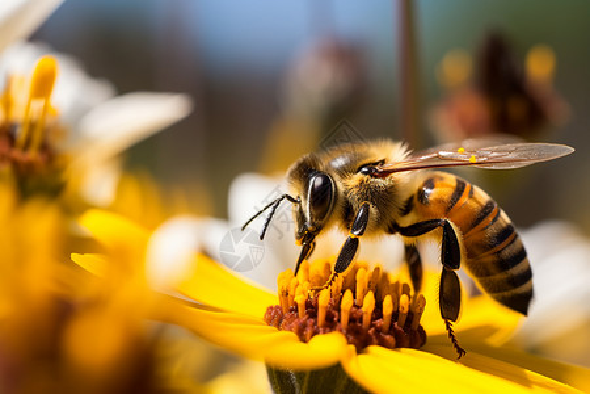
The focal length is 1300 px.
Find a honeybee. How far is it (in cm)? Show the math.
Pixel: (418, 212)
Edge pixels: (287, 177), (521, 240)
Apparent size = √((521 - 287)² + (240 - 177)²) = 242 px
Physical size ≈ 1.1 cm
Depth = focal length × physical size / apparent size = 1300 × 1.1 / 242 = 5.9 cm
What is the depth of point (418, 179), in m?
0.063
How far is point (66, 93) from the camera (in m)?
0.074
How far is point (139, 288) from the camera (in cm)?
4.0
